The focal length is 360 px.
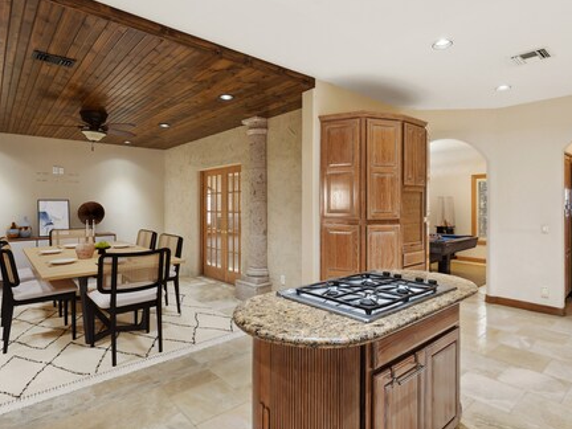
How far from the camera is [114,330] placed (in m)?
3.06

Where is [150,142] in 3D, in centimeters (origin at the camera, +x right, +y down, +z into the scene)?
(-265, -142, 701)

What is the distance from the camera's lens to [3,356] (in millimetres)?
3209

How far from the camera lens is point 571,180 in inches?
188

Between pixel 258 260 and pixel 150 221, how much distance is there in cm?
364

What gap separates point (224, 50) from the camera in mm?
3029

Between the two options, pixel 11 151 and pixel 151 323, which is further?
pixel 11 151

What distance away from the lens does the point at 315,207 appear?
3.82m

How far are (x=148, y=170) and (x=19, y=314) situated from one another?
12.9ft

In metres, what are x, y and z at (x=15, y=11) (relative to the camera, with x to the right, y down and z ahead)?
(-1.78, -1.34, 2.35)

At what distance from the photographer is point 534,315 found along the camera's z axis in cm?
438

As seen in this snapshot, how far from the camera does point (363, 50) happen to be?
3116 millimetres

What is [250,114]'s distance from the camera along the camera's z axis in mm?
5025

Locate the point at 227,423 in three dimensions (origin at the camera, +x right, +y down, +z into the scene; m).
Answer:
(-0.37, 1.31, 2.28)

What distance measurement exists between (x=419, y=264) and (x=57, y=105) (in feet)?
15.9

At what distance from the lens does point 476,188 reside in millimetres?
8780

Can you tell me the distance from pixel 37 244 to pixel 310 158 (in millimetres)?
5100

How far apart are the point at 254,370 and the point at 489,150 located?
457 centimetres

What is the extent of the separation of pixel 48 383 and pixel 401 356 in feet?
8.82

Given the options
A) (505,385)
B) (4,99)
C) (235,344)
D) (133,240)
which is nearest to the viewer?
(505,385)

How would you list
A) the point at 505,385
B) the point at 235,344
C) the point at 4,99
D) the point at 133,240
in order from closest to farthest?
1. the point at 505,385
2. the point at 235,344
3. the point at 4,99
4. the point at 133,240

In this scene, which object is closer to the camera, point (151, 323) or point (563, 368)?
point (563, 368)

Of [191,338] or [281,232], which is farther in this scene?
[281,232]
